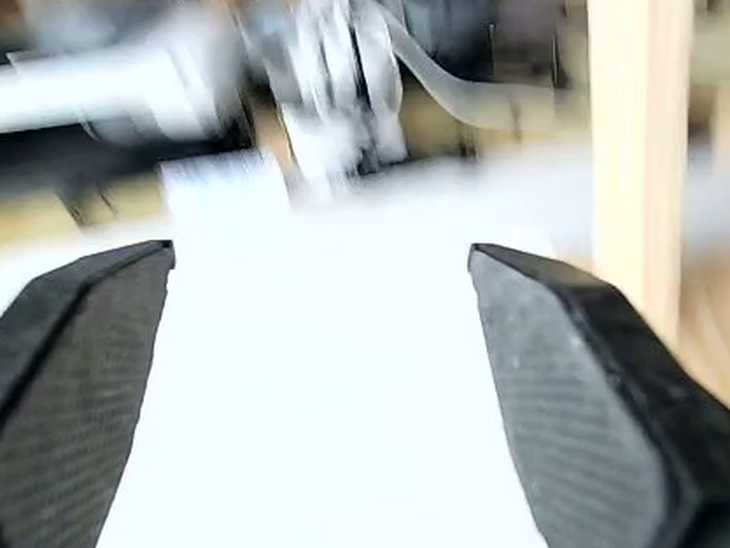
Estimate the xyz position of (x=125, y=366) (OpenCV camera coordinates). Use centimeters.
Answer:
(-3.6, 1.4, 7.8)

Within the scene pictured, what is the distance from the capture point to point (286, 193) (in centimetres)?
44.4

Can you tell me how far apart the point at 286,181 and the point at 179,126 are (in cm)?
9.9

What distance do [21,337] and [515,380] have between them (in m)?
0.067

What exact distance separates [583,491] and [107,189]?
0.470 metres

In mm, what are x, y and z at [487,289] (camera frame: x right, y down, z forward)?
(21, 3, 94)

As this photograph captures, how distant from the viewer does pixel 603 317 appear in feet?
0.222

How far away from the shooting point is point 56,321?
6.2 centimetres

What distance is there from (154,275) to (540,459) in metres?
0.066

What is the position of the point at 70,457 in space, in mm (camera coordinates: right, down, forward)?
(-36, 22, 63)

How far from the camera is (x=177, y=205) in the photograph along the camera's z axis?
42.5 cm

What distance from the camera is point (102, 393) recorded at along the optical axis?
7.1 cm

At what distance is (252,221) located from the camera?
0.384 m

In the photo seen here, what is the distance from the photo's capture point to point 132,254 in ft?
0.275

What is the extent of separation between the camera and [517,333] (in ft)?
0.266

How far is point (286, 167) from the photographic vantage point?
0.459m

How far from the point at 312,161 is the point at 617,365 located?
0.419 metres
